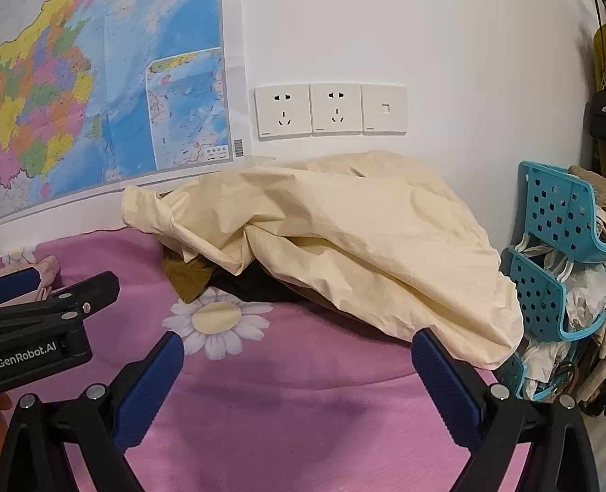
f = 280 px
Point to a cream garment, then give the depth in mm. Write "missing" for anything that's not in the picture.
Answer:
(340, 240), 262mm
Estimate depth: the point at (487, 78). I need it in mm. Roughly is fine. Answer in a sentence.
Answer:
It's 416mm away.
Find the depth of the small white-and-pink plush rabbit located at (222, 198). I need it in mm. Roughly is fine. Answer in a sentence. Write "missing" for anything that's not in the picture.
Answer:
missing
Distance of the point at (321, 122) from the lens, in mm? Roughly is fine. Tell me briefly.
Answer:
Depth: 429mm.
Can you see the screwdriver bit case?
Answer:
No.
